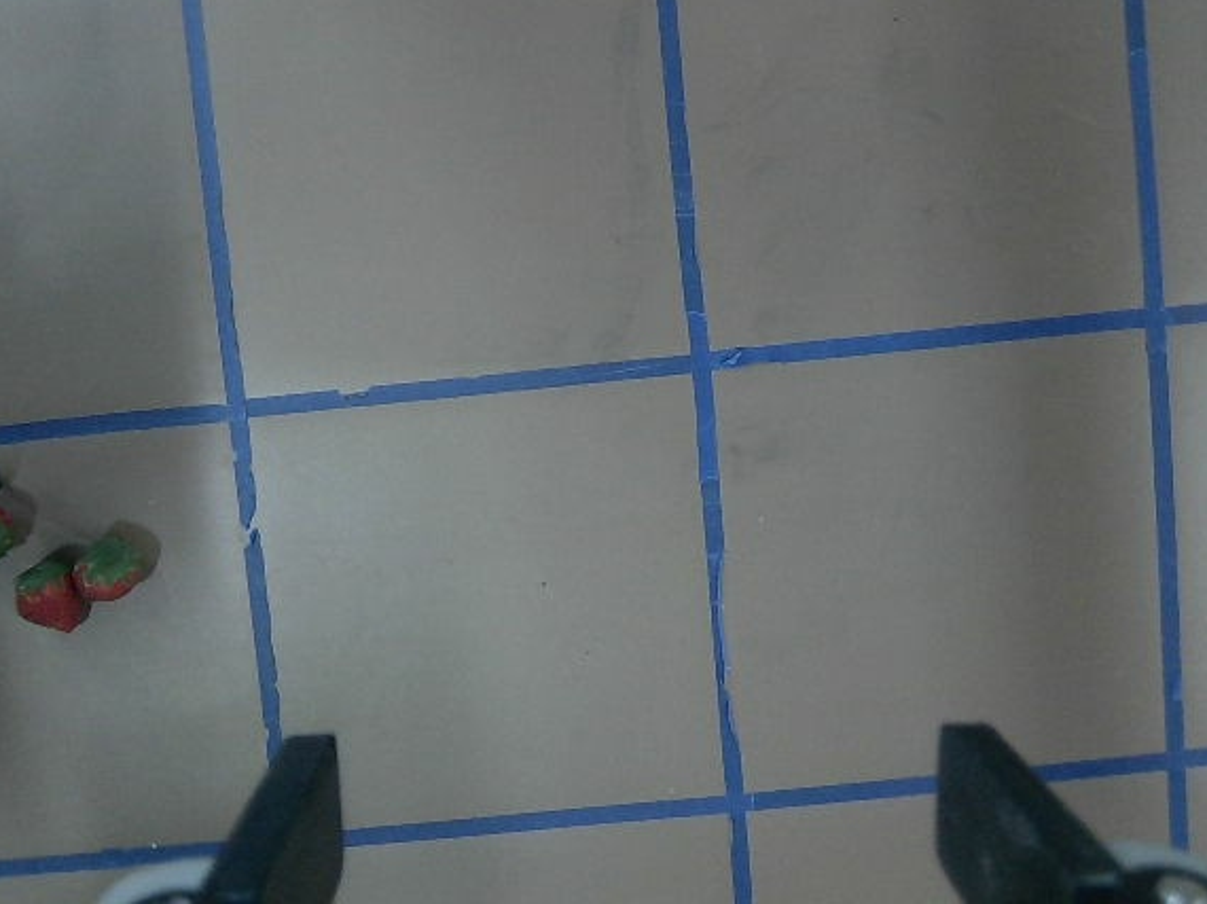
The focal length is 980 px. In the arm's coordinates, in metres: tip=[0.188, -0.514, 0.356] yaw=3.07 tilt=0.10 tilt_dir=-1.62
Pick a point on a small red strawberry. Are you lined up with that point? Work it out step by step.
Small red strawberry: pixel (49, 598)
Where the gripper would land: (591, 505)
Gap right in the picture ≈ -0.275 m
Gap up in the picture ≈ -0.038 m
Picture right, in the arm's axes = (cos(yaw), sin(yaw)) = (cos(3.07), sin(3.07)) = (-0.997, 0.072)
Picture up, in the arm's axes = (-sin(yaw), cos(yaw)) = (-0.072, -0.997)
Move = gap right × picture right + gap up × picture up = -0.275 × (-0.997, 0.072) + (-0.038) × (-0.072, -0.997) = (0.277, 0.018) m
Goal = tip + move = (0.188, -0.514) + (0.277, 0.018) = (0.465, -0.496) m
Length of the move = √(0.277² + 0.018²) = 0.278 m
Lined up (within 0.02 m)? 0.278 ≥ 0.02, so no
